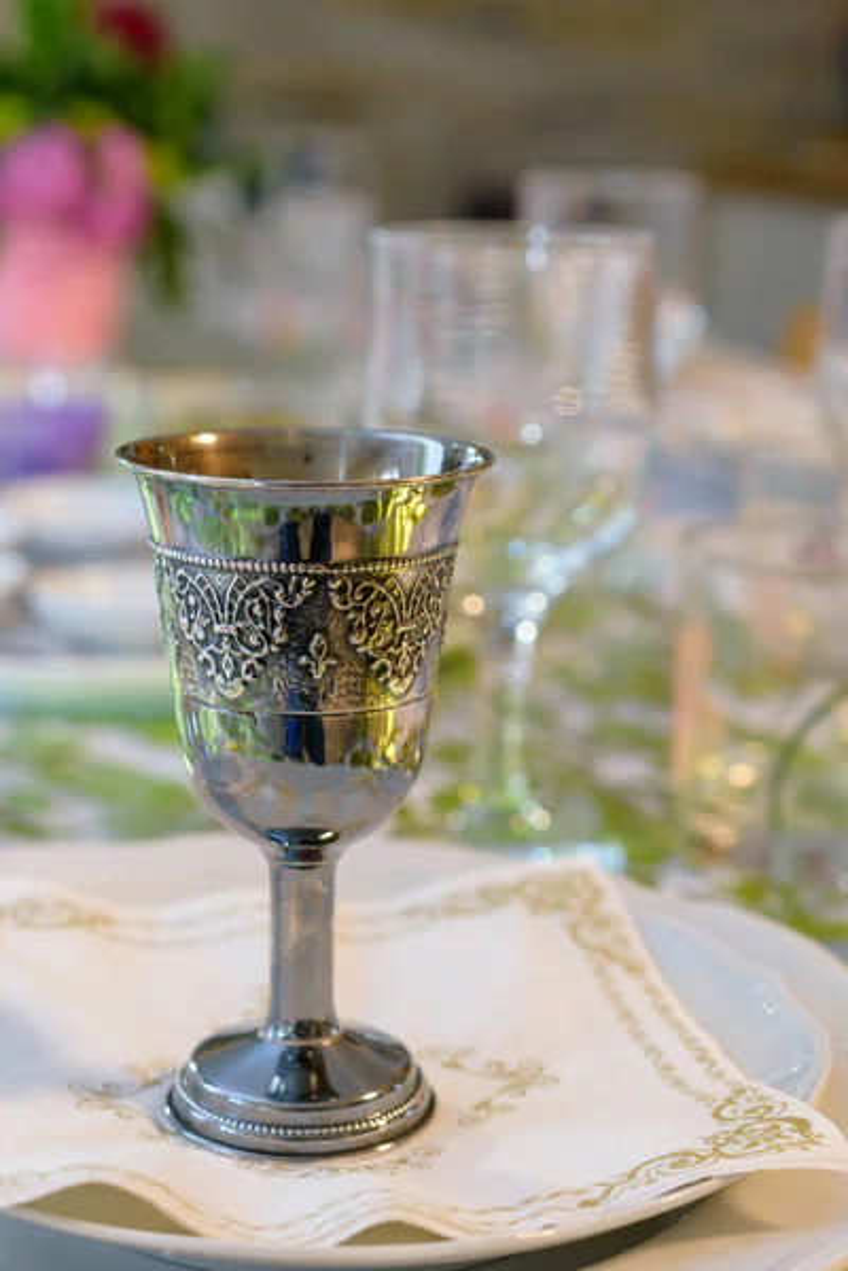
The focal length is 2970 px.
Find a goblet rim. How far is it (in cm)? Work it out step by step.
Location: (306, 433)
Opposite edges: (115, 454), (492, 458)
Size in the image = √((492 - 115)² + (458 - 454)²) = 377 px
Physical size ≈ 7.4 cm
Depth = focal length × physical size / size in the image = 2970 × 7.4 / 377 = 58.3 cm
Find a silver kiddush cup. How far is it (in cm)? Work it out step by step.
Location: (304, 731)
Opposite edges: (297, 1151), (304, 433)
Size in the image = √((304 - 297)² + (1151 - 433)²) = 718 px
Physical size ≈ 14.1 cm
Depth = focal length × physical size / size in the image = 2970 × 14.1 / 718 = 58.3 cm
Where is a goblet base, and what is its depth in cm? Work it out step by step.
Location: (299, 1094)
Opposite edges: (168, 1098), (429, 1089)
Size in the image = √((429 - 168)² + (1098 - 1089)²) = 261 px
Physical size ≈ 5.2 cm
Depth = focal length × physical size / size in the image = 2970 × 5.2 / 261 = 59.2 cm
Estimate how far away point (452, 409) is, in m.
0.818
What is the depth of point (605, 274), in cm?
80.2
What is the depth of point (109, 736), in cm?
88.8
